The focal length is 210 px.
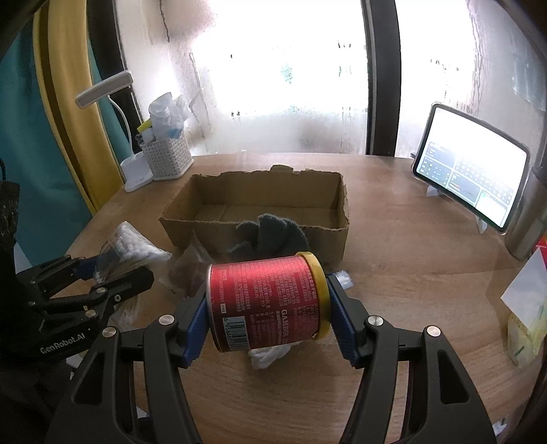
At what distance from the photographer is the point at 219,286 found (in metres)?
0.099

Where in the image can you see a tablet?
(472, 164)

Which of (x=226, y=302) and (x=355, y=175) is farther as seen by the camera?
(x=355, y=175)

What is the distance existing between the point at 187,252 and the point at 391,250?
27.2cm

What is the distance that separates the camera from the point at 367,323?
7.2cm

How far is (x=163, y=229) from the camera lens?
1.167 ft

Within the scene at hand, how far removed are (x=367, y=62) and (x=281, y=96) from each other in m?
0.240

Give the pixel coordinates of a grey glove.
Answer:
[270, 236]

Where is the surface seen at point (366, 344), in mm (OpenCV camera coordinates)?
(37, 46, 66)

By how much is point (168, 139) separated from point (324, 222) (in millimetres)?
388

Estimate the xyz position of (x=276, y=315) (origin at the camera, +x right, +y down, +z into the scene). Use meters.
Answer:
(0.002, 0.043, 0.094)

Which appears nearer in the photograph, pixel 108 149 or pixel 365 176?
pixel 365 176

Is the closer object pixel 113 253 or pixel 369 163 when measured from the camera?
pixel 113 253

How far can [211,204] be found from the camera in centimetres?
37.9

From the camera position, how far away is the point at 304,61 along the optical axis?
15.38 inches

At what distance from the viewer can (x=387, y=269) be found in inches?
9.49

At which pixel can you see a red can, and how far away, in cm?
(263, 301), 9.5 cm

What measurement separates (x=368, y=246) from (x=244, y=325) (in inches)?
9.24

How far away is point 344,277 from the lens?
178mm

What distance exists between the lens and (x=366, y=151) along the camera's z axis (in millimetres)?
522
